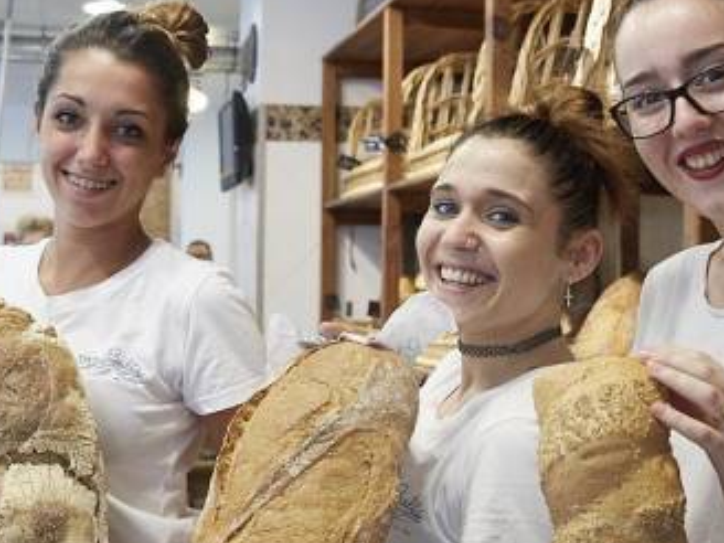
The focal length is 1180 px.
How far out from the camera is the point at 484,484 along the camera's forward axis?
1.11m

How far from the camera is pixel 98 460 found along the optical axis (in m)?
1.30

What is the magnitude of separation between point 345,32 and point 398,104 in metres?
1.57

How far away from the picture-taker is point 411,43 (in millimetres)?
4584

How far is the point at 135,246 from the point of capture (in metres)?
1.64

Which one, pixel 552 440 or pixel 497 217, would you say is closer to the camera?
pixel 552 440

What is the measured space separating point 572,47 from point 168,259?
1.28 metres

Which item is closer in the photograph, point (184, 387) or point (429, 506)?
point (429, 506)

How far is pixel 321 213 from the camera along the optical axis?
5.34 m

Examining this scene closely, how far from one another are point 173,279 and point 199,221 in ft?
27.3

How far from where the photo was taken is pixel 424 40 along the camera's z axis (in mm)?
4496

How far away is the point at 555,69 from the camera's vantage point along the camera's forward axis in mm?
2681

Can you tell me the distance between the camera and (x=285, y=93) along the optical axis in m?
5.46

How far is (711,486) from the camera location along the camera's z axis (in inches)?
46.5

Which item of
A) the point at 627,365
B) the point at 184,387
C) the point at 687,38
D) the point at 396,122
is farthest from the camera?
the point at 396,122

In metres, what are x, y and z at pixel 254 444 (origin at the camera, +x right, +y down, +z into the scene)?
(-0.10, 0.17, 1.12)

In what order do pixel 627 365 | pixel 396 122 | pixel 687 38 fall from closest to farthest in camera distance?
pixel 627 365, pixel 687 38, pixel 396 122

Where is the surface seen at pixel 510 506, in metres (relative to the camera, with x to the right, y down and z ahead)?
(0.14, 0.22, 1.08)

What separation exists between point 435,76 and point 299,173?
1.86 metres

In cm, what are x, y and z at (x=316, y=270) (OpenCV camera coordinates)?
(-21, 0, 542)

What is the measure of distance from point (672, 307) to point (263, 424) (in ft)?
1.67

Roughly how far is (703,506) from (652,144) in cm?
37

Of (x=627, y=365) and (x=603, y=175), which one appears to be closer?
(x=627, y=365)
